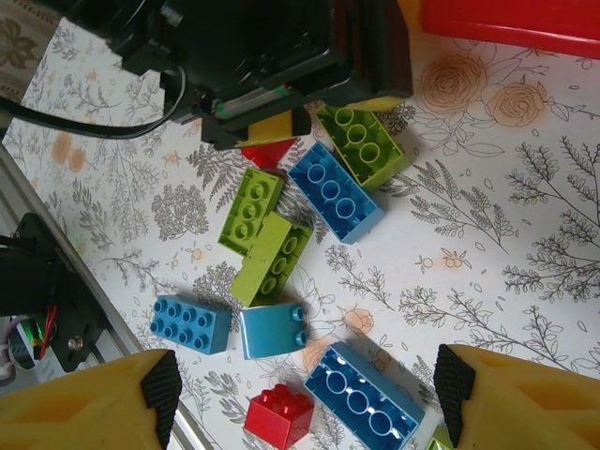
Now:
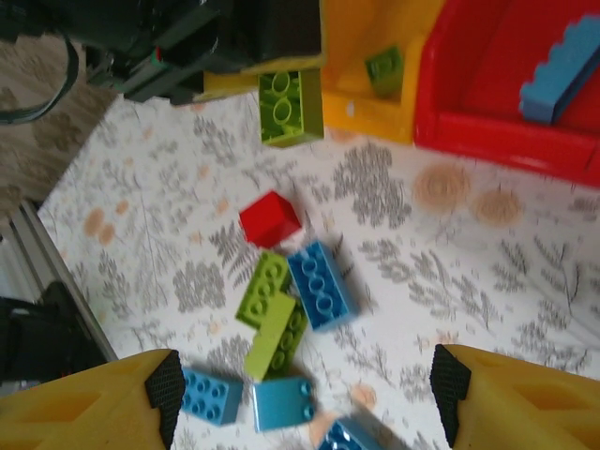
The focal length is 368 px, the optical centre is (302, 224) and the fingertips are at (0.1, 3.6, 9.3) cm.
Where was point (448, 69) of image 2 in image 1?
out of view
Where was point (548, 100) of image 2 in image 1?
out of view
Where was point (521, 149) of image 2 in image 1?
[552, 25]
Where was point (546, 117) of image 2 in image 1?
out of view
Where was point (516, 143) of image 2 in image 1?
[544, 18]
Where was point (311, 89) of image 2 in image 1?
out of view
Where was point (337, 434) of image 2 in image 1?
[331, 359]
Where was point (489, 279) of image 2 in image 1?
[505, 189]
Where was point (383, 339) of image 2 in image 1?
[382, 261]
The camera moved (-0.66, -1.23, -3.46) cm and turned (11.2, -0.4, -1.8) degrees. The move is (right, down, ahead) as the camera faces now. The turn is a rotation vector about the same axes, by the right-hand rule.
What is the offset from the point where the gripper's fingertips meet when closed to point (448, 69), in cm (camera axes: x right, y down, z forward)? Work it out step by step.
In image 1: out of view, so can't triangulate
Depth by eye ≈ 24.6 cm
Right of the camera ≈ 9.9 cm
Down from the camera ≈ -10.5 cm
Offset = (right, down, depth) - fingertips = (9.9, -10.5, 24.6) - (0.1, 3.6, 9.3) = (9.8, -14.1, 15.3) cm
If I closed now, would that point be between the fingertips? no
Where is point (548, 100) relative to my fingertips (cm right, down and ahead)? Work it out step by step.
In image 1: out of view, so can't triangulate
Depth by eye ≈ 22.7 cm
Right of the camera ≈ 15.4 cm
Down from the camera ≈ -7.8 cm
Offset = (right, down, depth) - fingertips = (15.4, -7.8, 22.7) - (0.1, 3.6, 9.3) = (15.3, -11.4, 13.4) cm
If I closed now, would that point be between the fingertips? no
